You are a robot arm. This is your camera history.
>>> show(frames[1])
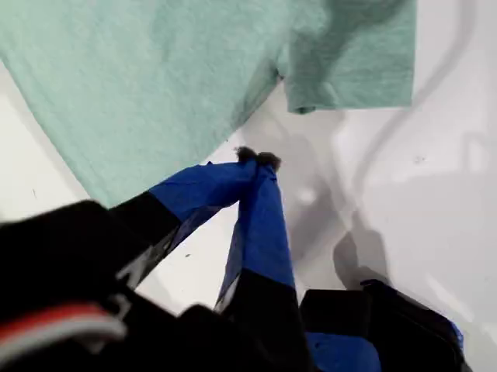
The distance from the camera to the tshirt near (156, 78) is 28.8 centimeters.
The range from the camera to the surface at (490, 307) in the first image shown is 23.9 centimeters.
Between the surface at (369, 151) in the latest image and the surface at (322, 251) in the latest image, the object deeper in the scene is the surface at (322, 251) in the latest image.
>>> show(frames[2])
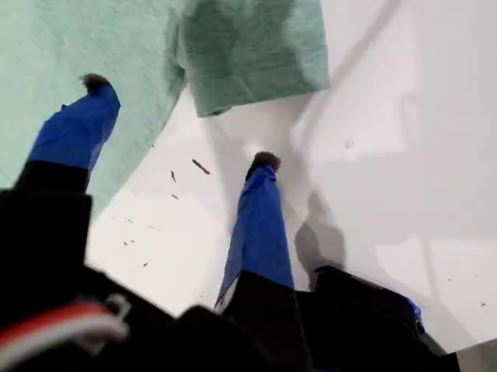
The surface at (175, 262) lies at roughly 31.4 centimeters from the camera.
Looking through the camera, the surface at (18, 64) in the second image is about 26.1 centimeters away.
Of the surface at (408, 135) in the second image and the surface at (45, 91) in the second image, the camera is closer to the surface at (408, 135) in the second image.
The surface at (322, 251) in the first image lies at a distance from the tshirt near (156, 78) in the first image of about 17.9 centimeters.
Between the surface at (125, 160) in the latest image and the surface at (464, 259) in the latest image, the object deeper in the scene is the surface at (125, 160) in the latest image.
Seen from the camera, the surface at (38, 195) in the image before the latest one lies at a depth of 40.7 centimeters.
